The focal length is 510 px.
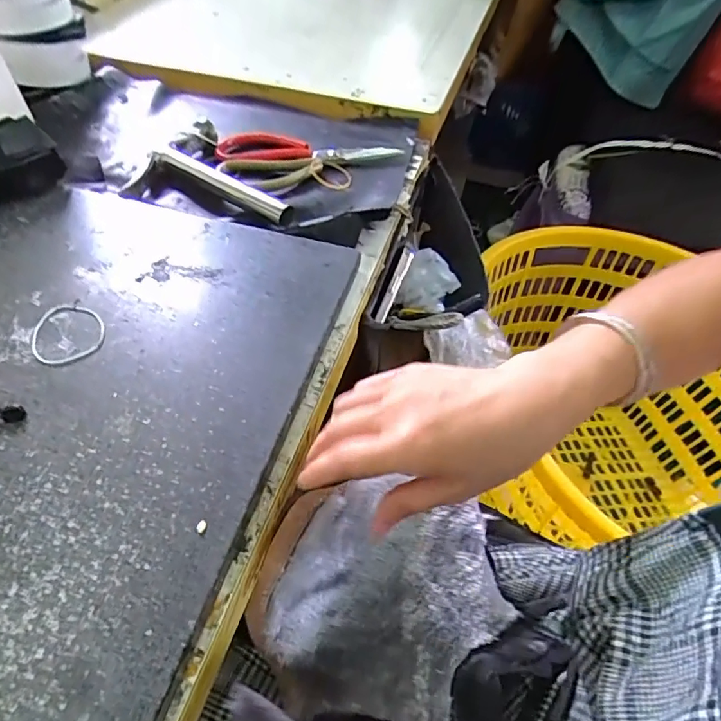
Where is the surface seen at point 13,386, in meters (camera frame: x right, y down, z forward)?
(-0.229, 0.017, 0.311)

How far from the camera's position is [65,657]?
0.693ft

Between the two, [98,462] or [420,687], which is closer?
[98,462]

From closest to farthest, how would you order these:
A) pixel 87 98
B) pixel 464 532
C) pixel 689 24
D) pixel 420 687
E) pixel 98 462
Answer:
pixel 98 462 < pixel 420 687 < pixel 464 532 < pixel 87 98 < pixel 689 24

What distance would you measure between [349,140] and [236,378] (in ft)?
1.247

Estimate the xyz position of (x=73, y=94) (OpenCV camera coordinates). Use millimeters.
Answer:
(-357, -327, 624)

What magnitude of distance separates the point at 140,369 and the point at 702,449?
93.4cm

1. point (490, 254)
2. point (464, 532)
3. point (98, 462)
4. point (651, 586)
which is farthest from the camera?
point (490, 254)

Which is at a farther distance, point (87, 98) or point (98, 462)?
point (87, 98)

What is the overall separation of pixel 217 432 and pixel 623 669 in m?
0.240

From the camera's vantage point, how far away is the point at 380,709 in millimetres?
309

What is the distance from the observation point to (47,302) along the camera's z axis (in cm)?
36.5

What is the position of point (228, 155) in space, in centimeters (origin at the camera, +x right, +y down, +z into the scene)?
(-14.4, -21.7, 55.2)

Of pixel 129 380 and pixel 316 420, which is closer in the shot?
pixel 129 380

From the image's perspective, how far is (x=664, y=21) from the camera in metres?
1.210

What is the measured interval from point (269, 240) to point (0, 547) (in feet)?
0.993

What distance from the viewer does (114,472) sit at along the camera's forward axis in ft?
0.910

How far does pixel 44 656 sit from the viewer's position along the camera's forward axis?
8.28 inches

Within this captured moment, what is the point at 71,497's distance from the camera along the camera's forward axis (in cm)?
26.4

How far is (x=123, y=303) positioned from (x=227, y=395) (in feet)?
0.401

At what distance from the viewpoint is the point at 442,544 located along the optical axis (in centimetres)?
35.6

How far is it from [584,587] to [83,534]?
27.6 centimetres

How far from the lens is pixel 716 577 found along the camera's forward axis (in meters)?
0.234
